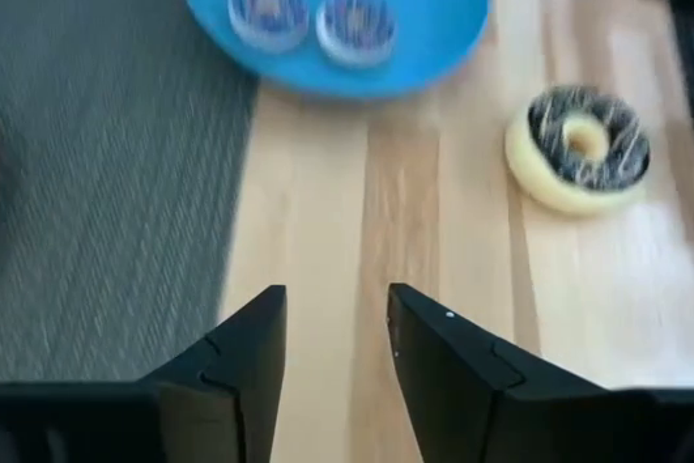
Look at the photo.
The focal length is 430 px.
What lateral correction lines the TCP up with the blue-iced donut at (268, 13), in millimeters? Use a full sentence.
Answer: The lateral shift required before the jaws line up with the blue-iced donut at (268, 13) is 30 millimeters to the left.
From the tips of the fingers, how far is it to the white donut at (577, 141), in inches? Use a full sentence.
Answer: From the end effector fingertips to the white donut at (577, 141) it is 8 inches.
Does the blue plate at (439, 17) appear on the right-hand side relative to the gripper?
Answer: yes
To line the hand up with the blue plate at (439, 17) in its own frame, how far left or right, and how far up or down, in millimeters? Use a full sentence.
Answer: The gripper should go 77 millimeters to the right and 92 millimeters up.
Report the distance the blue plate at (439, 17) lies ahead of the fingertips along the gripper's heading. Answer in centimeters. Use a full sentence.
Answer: Only counting the approach direction, the blue plate at (439, 17) is forward of the fingertip plane by 21 centimeters.
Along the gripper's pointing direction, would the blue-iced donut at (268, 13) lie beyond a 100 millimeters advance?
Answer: yes
